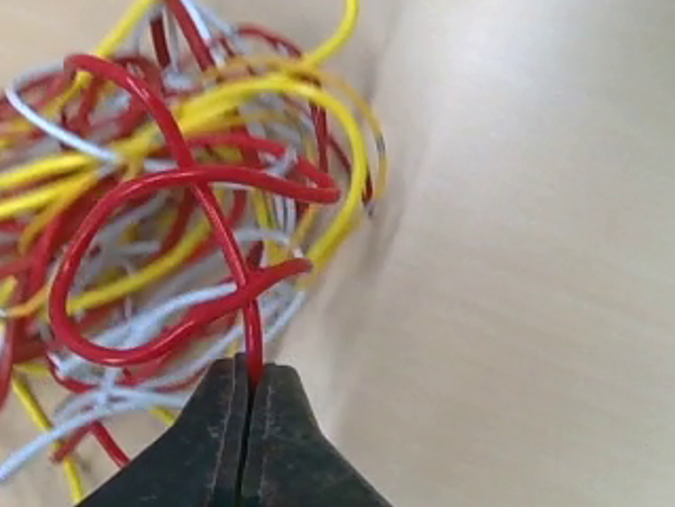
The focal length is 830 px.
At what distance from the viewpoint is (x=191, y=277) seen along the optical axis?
196 mm

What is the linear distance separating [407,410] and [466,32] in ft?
0.300

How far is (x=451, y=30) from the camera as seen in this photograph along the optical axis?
7.90 inches

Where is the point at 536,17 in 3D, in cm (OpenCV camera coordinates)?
(4.6, -5.5, 19.8)

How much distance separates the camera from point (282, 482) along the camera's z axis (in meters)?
0.089

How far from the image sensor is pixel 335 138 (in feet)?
0.664

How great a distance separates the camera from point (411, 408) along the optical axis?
20.0cm

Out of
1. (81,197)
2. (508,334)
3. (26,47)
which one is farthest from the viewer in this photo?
(26,47)

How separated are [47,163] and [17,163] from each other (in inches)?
0.68

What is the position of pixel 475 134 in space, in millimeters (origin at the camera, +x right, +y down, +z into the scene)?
(32, -28, 199)

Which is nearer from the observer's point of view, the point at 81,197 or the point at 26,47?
the point at 81,197

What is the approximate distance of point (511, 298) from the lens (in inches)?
7.75

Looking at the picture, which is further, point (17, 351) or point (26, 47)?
point (26, 47)

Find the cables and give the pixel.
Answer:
(115, 254)

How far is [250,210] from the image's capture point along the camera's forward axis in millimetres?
185

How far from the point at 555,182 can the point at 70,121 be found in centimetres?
11.2

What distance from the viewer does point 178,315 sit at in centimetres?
18.9

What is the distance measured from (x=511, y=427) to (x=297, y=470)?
11.4 cm
